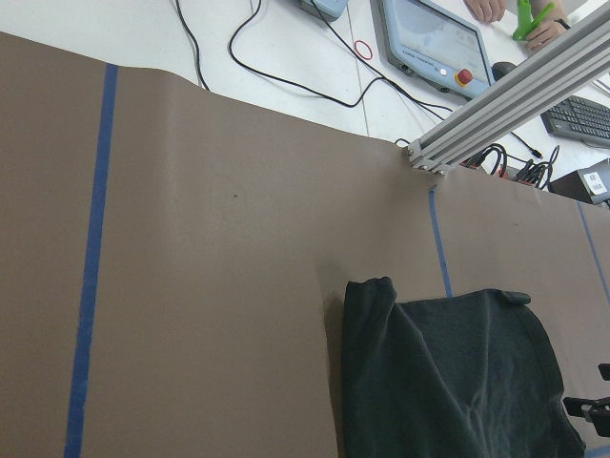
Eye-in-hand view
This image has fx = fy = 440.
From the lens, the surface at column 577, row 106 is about 1209 millimetres away.
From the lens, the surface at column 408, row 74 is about 862 millimetres away.
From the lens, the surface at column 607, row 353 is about 681 millimetres away.
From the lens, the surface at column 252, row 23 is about 687 millimetres away.
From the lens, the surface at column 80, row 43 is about 522 millimetres away.
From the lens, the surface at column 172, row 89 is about 433 millimetres away.
